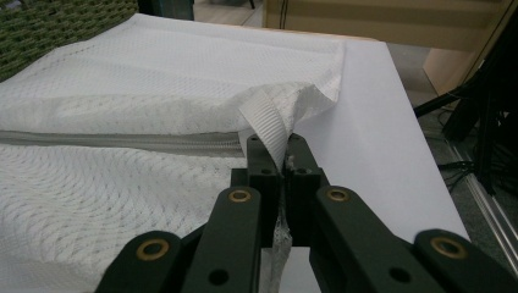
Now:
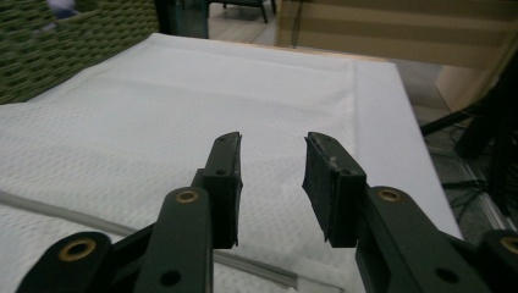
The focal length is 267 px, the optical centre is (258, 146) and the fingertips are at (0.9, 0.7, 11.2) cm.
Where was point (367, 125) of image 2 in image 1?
[358, 105]
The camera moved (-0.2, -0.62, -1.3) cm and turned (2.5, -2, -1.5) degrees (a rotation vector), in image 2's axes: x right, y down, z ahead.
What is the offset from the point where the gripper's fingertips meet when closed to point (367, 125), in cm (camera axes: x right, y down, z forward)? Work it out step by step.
Same point in image 1: (358, 105)
Lens distortion: small
With the camera's turn undone = (358, 105) rotated by (-2.5, 2, 1.5) degrees = (369, 119)
Shift in y = 119 - 125 = -6 px, too small to triangulate
Estimated depth ~ 30.7 cm
Right of the camera = (x - centre x) * depth / focal length = (367 - 258) * 30.7 / 267 = 12.5 cm
Down from the camera = (y - centre y) * depth / focal length = (125 - 146) * 30.7 / 267 = -2.4 cm
Offset = (right, down, depth) - fingertips = (12.5, -2.4, 30.7) - (0.9, 0.7, 11.2) = (11.6, -3.1, 19.5) cm
Between the fingers? no
